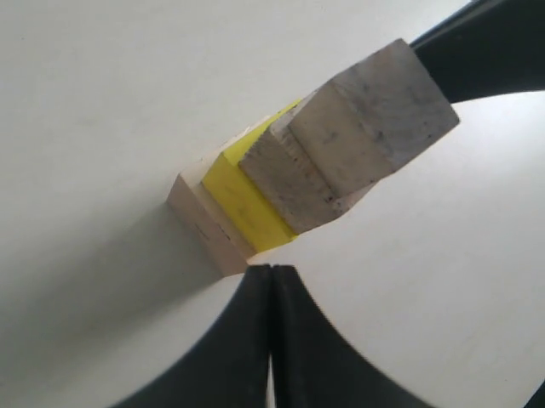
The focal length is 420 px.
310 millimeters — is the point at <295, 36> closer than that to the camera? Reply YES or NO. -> NO
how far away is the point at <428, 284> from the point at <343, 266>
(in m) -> about 0.090 meters
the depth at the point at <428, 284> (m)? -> about 0.400 meters
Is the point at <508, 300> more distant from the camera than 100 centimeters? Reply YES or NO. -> NO
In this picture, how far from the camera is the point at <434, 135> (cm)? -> about 14.9 centimeters
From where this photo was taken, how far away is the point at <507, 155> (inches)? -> about 18.8 inches
